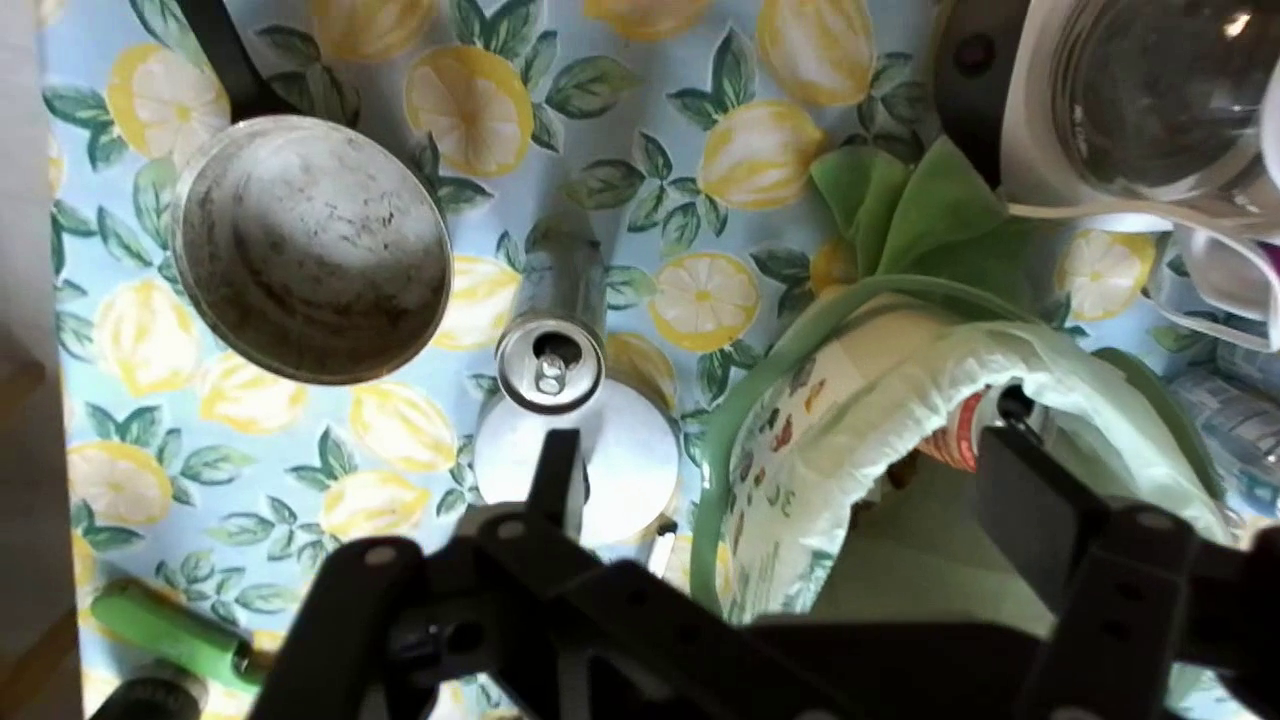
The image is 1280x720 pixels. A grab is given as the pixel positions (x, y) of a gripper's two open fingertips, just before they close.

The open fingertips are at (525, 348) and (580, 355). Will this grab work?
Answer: No

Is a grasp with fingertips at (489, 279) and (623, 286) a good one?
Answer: No

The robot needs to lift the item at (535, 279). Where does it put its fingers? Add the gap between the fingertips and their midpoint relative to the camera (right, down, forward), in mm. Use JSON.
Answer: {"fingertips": [[480, 334], [625, 360]], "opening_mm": 79, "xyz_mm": [-49, -9, 394]}

